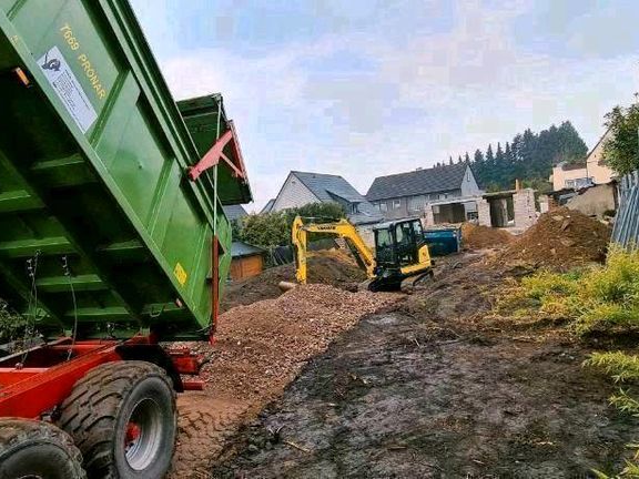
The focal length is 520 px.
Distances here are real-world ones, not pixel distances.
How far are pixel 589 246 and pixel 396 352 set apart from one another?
8689 mm

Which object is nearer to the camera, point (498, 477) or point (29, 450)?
point (29, 450)

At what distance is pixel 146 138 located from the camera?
11.6ft

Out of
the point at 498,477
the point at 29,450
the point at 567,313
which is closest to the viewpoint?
the point at 29,450

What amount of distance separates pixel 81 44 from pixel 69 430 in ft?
7.56

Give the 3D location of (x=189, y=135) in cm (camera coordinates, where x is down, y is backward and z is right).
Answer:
(-83, -409, -105)

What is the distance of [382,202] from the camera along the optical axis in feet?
204

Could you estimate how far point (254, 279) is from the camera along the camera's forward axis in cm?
2025

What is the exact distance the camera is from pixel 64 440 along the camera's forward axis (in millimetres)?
2521

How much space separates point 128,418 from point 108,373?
341mm

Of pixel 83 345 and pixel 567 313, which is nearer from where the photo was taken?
pixel 83 345

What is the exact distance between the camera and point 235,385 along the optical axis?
6212mm

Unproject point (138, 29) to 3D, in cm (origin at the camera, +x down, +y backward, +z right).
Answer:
(-144, -344, -124)

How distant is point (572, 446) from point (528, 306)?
17.3 ft

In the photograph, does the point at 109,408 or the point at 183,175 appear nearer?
the point at 109,408

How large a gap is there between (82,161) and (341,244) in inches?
1024

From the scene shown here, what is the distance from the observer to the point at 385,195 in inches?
2449

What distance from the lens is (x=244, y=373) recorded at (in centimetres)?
665

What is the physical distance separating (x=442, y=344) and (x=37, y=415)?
5.87 meters

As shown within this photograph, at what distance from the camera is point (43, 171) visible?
2879mm

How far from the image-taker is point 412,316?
10463 millimetres

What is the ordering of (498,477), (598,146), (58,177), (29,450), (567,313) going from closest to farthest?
1. (29,450)
2. (58,177)
3. (498,477)
4. (567,313)
5. (598,146)

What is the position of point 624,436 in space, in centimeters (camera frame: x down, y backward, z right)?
(145, -408, 222)
